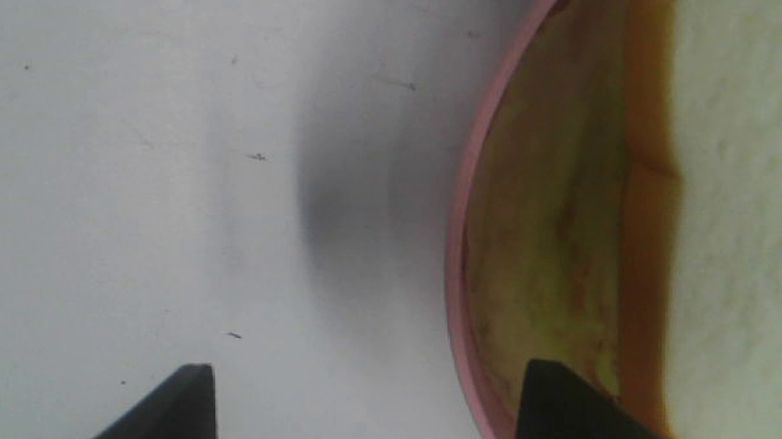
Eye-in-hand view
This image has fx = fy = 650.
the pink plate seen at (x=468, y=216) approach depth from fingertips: 5.6 centimeters.
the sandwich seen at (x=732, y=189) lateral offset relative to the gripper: Right by 7.1 centimeters.
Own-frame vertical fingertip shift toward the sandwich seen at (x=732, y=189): Up.
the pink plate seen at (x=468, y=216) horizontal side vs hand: Right.
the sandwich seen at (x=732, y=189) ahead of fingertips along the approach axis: 2.0 centimeters.
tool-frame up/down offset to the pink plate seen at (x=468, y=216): Up by 1.9 centimeters.
